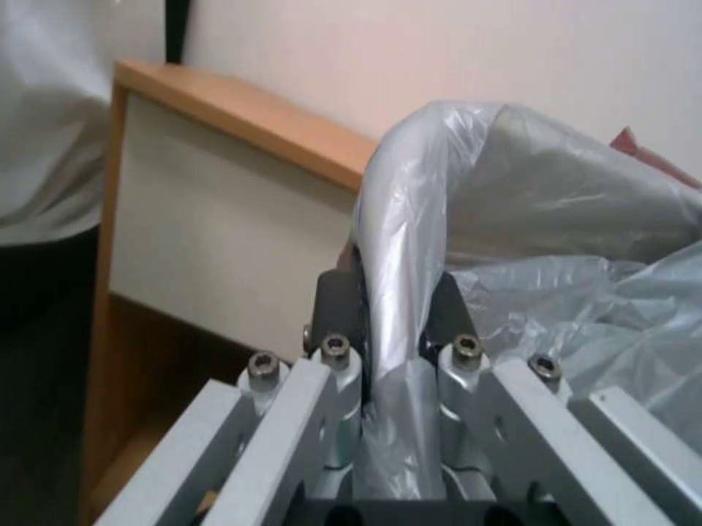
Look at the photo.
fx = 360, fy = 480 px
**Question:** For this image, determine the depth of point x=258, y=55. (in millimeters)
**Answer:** 606 millimeters

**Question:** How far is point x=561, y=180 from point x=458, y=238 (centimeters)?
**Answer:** 4.1 centimeters

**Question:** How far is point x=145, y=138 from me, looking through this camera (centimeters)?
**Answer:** 30.5 centimeters

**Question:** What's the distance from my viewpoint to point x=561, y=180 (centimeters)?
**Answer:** 13.2 centimeters

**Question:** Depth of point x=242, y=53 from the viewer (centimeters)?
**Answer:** 60.5 centimeters

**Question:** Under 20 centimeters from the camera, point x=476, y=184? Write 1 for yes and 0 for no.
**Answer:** 1

